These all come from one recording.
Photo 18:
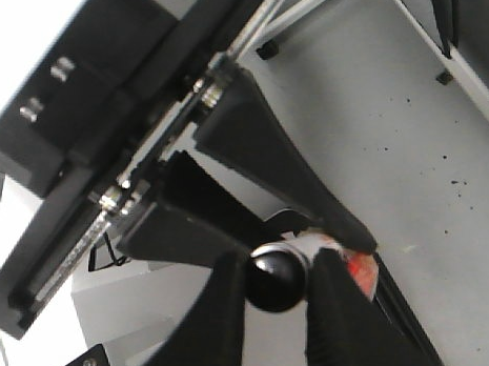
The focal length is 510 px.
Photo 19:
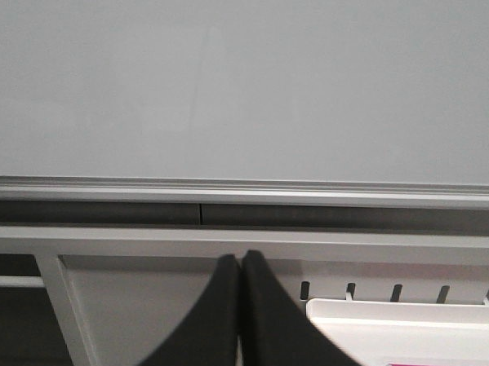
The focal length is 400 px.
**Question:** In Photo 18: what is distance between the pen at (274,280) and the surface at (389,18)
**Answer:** 45.8 inches

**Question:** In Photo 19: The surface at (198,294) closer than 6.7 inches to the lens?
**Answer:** no

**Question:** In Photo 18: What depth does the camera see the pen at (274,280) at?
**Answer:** 4.2 inches

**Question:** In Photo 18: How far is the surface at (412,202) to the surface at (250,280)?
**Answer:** 39.7 inches

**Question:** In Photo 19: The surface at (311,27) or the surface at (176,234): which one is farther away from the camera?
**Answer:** the surface at (176,234)

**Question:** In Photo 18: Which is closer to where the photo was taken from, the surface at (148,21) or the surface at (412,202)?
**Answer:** the surface at (148,21)

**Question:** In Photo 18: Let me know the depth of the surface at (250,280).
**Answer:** 4.3 inches

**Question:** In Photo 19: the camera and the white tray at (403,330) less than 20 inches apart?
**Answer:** yes

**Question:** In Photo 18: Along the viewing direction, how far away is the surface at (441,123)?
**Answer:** 41.6 inches

